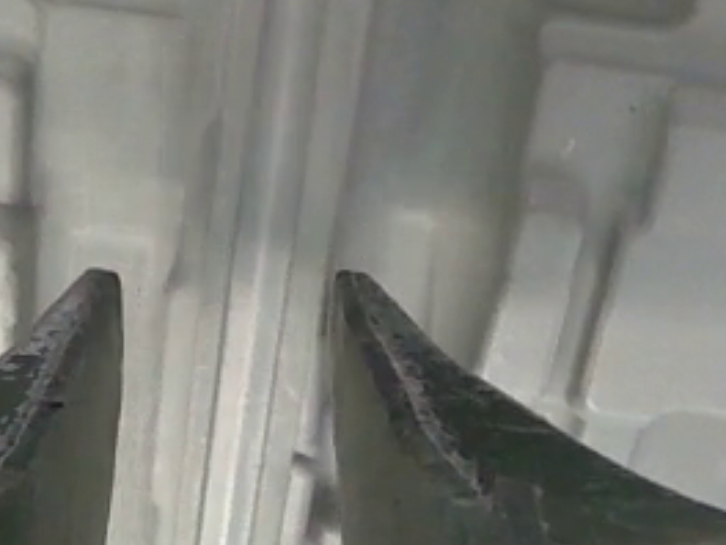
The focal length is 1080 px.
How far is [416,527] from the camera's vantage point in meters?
0.084

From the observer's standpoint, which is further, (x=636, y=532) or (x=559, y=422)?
(x=559, y=422)

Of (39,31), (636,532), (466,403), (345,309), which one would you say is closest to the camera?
(636,532)

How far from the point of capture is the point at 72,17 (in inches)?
5.89

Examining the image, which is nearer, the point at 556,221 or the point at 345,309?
the point at 345,309

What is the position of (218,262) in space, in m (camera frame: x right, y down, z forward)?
(-0.021, -0.002, 0.156)

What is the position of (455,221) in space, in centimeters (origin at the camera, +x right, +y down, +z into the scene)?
(1.3, -0.8, 16.2)

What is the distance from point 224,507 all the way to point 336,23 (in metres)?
0.079

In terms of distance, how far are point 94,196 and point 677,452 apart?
9.8cm

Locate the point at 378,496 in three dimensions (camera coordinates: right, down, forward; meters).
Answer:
(0.001, 0.020, 0.103)

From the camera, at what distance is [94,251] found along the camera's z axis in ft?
0.538

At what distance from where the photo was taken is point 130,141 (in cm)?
15.7

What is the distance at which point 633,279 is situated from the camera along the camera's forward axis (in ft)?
0.511

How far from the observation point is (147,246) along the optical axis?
0.164m

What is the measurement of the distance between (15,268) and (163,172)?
0.027 m

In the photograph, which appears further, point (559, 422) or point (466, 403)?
point (559, 422)

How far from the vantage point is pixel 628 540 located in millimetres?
68

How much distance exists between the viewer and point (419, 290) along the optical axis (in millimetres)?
166

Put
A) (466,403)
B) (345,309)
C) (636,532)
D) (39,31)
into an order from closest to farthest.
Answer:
(636,532), (466,403), (345,309), (39,31)

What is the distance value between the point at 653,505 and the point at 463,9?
0.291ft

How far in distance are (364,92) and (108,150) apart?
0.132 feet

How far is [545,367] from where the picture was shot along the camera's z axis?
0.163m

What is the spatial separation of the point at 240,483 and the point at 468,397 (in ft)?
0.251
